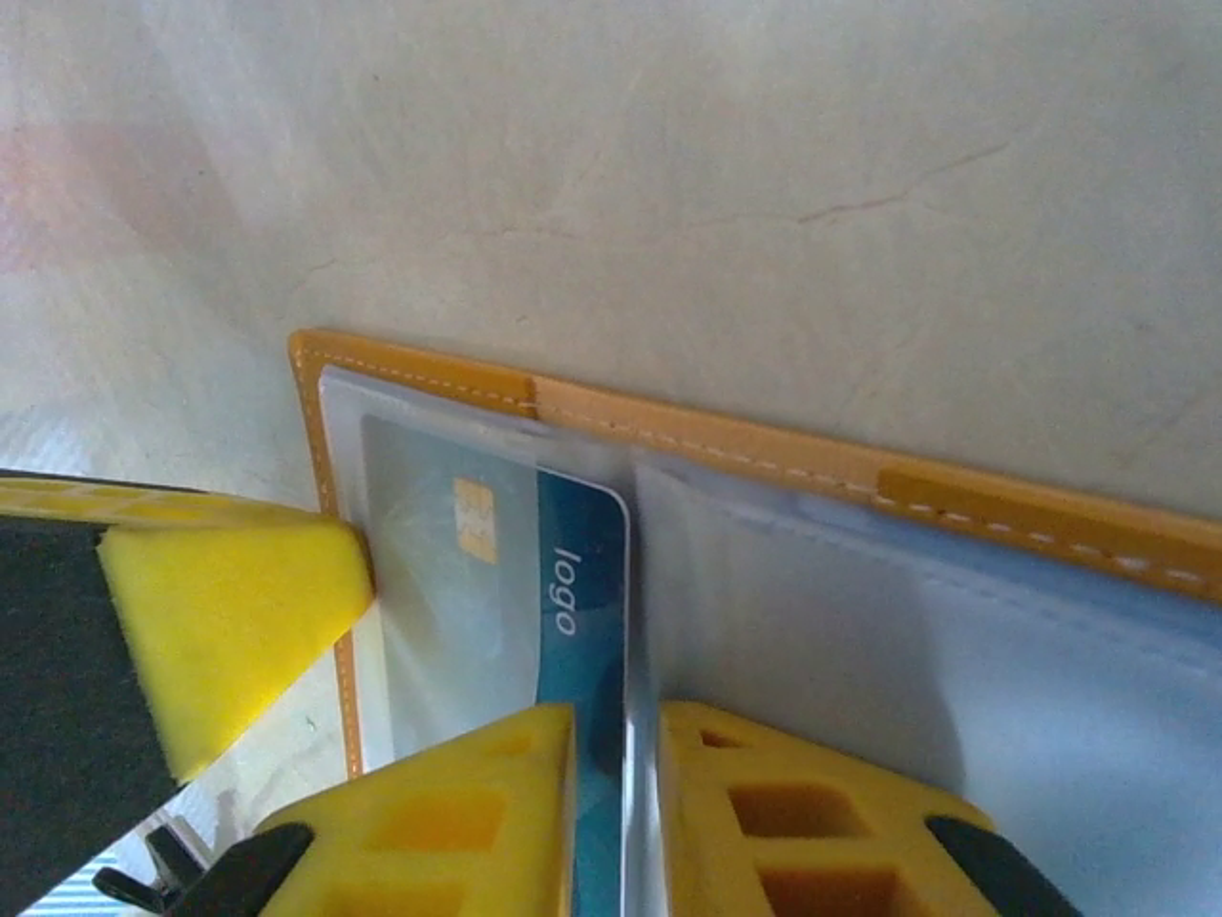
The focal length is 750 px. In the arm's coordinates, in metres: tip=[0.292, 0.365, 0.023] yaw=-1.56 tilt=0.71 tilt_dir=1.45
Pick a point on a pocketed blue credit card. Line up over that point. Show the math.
Pocketed blue credit card: at (501, 575)
Where the gripper would land: (634, 727)
Error right in the picture: about -0.024 m
Error up in the picture: about 0.014 m
Picture right, in the arm's axes = (cos(yaw), sin(yaw)) = (cos(-1.56), sin(-1.56)) = (0.011, -1.000)
Picture up, in the arm's axes = (-sin(yaw), cos(yaw)) = (1.000, 0.011)
Move = error right * picture right + error up * picture up = -0.024 * (0.011, -1.000) + 0.014 * (1.000, 0.011) = (0.014, 0.024) m
New position = tip + move = (0.292, 0.365) + (0.014, 0.024) = (0.306, 0.389) m
Distance to move = sqrt(0.014^2 + 0.024^2) = 0.028 m
Lined up before the move (within 0.02 m)? 0.028 >= 0.02, so no
